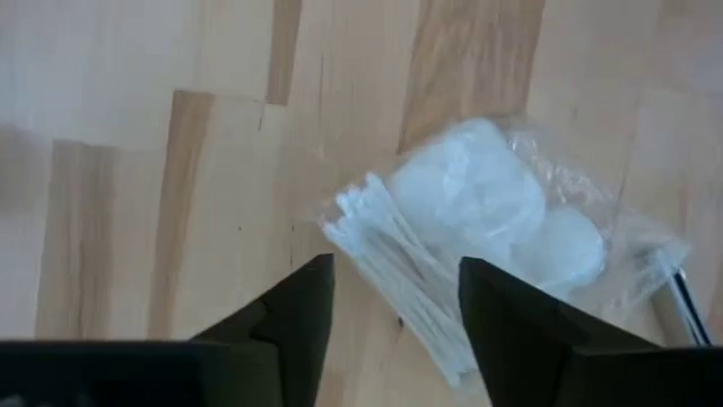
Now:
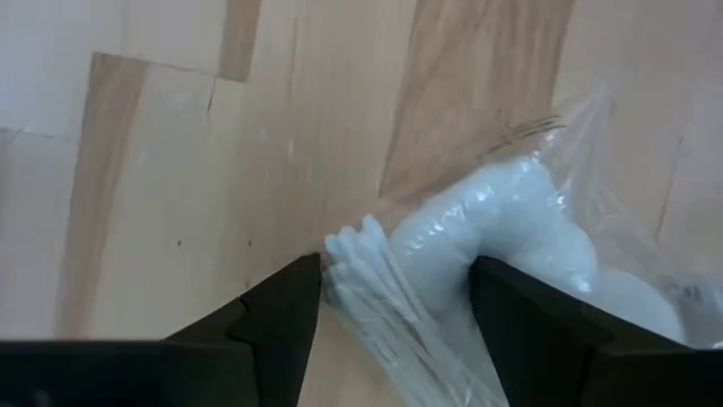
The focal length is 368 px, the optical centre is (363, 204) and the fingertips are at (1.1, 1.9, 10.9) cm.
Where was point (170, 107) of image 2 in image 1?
[231, 129]
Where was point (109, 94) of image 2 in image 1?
[186, 119]
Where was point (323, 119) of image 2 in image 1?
[345, 128]
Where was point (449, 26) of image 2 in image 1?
[441, 52]
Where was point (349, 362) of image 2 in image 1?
[371, 309]
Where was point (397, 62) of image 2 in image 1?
[401, 82]
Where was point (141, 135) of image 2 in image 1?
[211, 147]
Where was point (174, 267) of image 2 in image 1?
[238, 247]
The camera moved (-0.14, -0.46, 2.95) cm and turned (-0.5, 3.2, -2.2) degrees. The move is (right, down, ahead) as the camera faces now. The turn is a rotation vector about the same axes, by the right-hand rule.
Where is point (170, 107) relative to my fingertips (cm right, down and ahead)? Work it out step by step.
Same point in image 1: (231, 129)
Lens distortion: small
With the camera's turn undone = (231, 129) rotated by (0.5, -3.2, 2.2) degrees = (210, 118)
Parallax in x = 210 - 170 = 40 px
Pixels from centre = 210 - 363 = -153 px
Depth = (focal length · move right - pixels from centre · move ahead) / parallax = (368 · (-0.14) - (-153) · 2.95) / 40 = (-51.52 - (-451.35)) / 40 = 399.83 / 40 = 10.0 cm
Right of the camera = (x - centre x) · depth / focal length = (170 - 363) · 10.0 / 368 = -5.2 cm
Down from the camera = (y - centre y) · depth / focal length = (107 - 204) · 10.0 / 368 = -2.6 cm
From the fingertips = (right, down, depth) - fingertips = (-5.2, -2.6, 10.0) - (1.1, 1.9, 10.9) = (-6.3, -4.5, -0.9) cm
Between the fingers? no
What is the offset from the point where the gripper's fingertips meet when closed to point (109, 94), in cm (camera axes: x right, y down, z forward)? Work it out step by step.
Same point in image 1: (186, 119)
Lens distortion: small
With the camera's turn undone = (186, 119) rotated by (0.5, -3.2, 2.2) degrees = (163, 106)
Parallax in x = 163 - 109 = 54 px
Pixels from centre = 163 - 363 = -200 px
Depth = (focal length · move right - pixels from centre · move ahead) / parallax = (368 · (-0.14) - (-200) · 2.95) / 54 = (-51.52 - (-590)) / 54 = 538.48 / 54 = 10.0 cm
Right of the camera = (x - centre x) · depth / focal length = (109 - 363) · 10.0 / 368 = -6.9 cm
Down from the camera = (y - centre y) · depth / focal length = (94 - 204) · 10.0 / 368 = -3.0 cm
From the fingertips = (right, down, depth) - fingertips = (-6.9, -3.0, 10.0) - (1.1, 1.9, 10.9) = (-8.0, -4.9, -0.9) cm
Between the fingers? no
